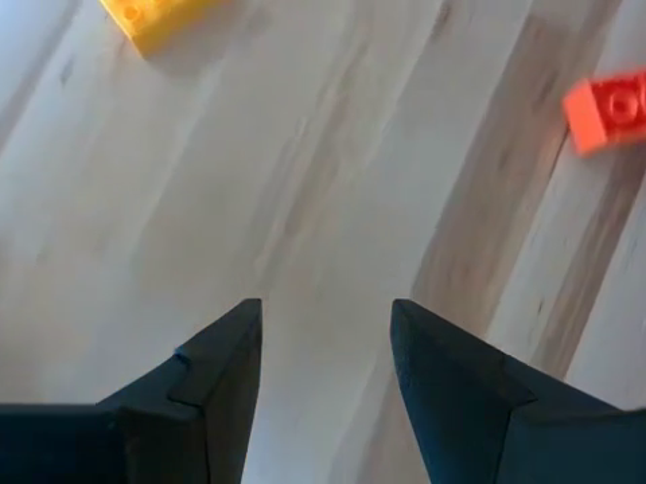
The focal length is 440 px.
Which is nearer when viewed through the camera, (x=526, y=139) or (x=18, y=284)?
(x=18, y=284)

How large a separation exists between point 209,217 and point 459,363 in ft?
0.57

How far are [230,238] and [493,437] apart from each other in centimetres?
17.5

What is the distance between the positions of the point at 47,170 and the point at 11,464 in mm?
228

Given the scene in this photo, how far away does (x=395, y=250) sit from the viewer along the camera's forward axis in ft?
0.74

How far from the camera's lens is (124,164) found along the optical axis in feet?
0.73

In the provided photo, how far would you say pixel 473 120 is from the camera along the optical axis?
23.6 cm

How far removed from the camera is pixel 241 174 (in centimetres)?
22.6

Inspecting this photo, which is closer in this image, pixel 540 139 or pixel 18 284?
pixel 18 284

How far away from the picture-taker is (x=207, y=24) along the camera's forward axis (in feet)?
0.76

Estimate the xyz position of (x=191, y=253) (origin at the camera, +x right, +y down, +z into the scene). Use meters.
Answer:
(-0.068, 0.006, 0.220)

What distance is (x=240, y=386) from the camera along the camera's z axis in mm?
75

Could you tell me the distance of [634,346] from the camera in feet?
0.76

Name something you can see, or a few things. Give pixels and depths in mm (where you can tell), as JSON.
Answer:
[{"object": "orange-red block", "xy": [643, 100], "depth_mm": 220}, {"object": "yellow block", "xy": [151, 16]}]

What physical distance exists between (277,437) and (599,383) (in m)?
0.17

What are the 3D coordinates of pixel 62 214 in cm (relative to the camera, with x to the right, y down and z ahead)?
(-13.6, -1.4, 21.8)

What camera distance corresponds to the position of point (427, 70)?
0.24 metres
